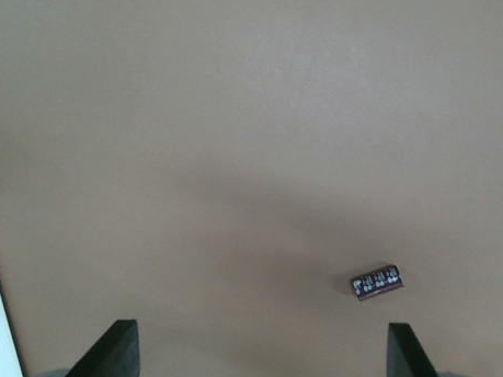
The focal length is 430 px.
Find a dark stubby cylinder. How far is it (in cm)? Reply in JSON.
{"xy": [377, 282], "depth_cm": 54.2}
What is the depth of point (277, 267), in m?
0.572
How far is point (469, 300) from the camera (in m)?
0.565
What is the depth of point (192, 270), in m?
0.579
